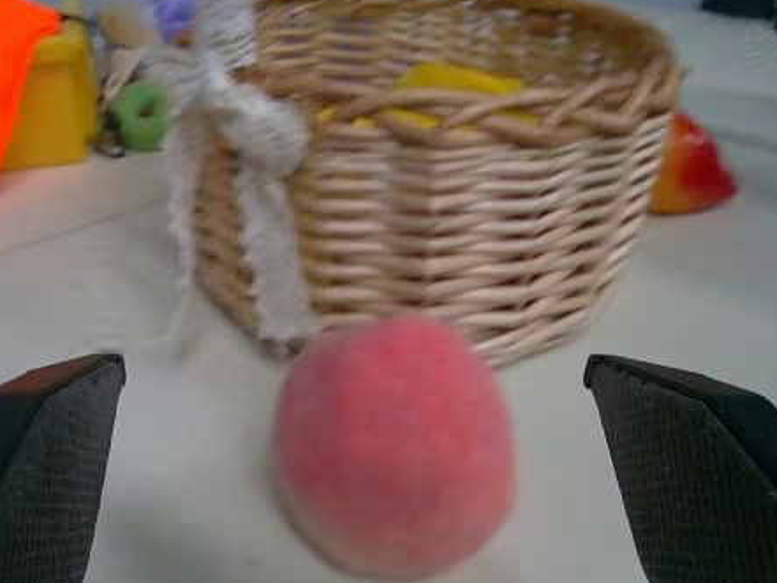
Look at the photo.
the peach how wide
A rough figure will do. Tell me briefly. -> Maybe 6 cm.
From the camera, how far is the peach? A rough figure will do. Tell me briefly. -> The peach sits about 16 cm away.
